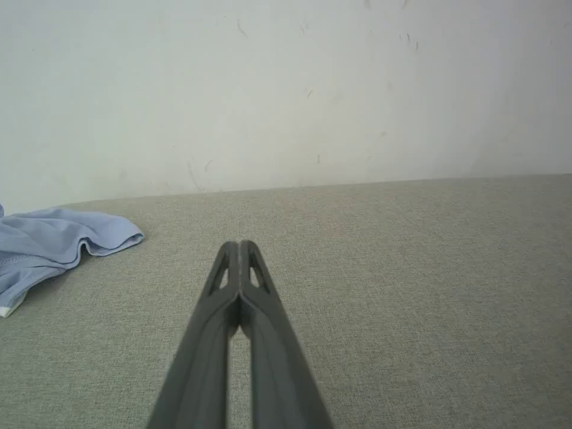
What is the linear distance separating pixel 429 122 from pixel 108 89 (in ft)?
2.010

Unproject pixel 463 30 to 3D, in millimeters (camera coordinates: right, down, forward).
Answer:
(302, -315, 516)

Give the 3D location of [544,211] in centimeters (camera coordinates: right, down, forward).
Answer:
(35.6, -0.5, 43.7)

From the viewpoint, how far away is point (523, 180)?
1.746 feet

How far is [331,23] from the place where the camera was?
0.479 meters

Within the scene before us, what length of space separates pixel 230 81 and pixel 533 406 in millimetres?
543

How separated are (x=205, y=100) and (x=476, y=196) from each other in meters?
0.468

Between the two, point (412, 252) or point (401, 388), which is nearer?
point (401, 388)

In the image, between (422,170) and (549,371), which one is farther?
(422,170)

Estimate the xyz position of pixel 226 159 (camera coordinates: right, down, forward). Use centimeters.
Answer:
(-12.2, -11.3, 59.0)

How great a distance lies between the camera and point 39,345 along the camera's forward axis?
9.11 inches

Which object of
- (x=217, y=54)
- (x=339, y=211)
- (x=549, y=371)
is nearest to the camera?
(x=549, y=371)

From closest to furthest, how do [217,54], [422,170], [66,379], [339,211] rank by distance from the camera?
[66,379] → [339,211] → [217,54] → [422,170]

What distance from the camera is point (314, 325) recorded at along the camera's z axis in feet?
0.848

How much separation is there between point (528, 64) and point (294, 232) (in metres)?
0.567

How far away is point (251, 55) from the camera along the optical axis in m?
0.487

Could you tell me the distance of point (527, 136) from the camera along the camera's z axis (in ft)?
2.159

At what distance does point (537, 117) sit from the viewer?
0.636 metres

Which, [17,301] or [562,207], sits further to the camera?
[562,207]

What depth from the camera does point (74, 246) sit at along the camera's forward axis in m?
0.316

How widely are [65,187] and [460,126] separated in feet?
2.728

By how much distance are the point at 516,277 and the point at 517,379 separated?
0.117m

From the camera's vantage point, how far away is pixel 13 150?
0.507 metres
